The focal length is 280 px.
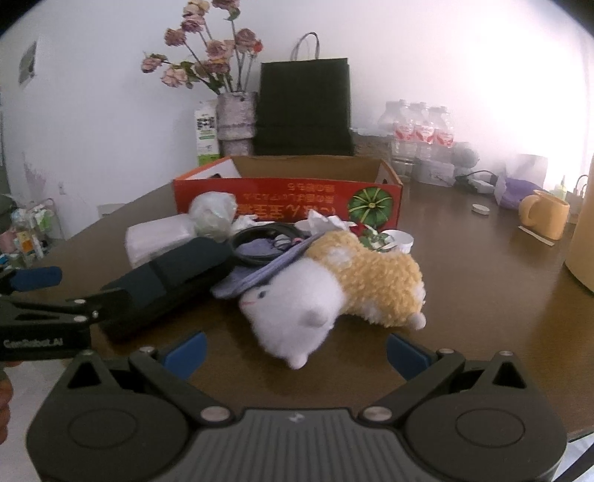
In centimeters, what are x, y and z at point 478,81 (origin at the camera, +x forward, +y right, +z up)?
(55.7, 54.8, 56.4)

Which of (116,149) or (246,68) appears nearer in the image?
(246,68)

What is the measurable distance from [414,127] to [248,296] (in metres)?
0.73

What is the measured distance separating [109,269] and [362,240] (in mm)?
321

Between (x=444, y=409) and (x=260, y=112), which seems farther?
(x=260, y=112)

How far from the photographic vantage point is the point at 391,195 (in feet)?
1.08

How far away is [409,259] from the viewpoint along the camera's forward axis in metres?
0.20

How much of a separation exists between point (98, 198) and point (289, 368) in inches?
58.41

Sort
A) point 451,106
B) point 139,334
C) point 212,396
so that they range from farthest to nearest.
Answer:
point 451,106, point 139,334, point 212,396

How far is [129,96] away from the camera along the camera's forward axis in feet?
2.76

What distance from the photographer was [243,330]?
0.22m

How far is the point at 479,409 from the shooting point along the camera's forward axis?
0.163 feet

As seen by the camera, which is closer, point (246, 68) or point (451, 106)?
point (451, 106)

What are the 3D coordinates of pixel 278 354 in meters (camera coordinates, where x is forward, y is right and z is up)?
(0.181, -0.013, -0.059)

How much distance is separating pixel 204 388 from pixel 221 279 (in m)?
0.11

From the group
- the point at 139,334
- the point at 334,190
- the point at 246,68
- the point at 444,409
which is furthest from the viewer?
the point at 246,68

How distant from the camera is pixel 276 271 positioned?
215 mm

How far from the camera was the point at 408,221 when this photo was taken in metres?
0.41

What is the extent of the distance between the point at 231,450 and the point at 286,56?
3.072 ft

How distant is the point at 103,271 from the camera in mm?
298

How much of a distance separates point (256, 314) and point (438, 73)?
0.85 m

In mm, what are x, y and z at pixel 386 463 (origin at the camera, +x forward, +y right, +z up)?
(39, 16, -36)

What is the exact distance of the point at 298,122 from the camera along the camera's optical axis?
26.86 inches
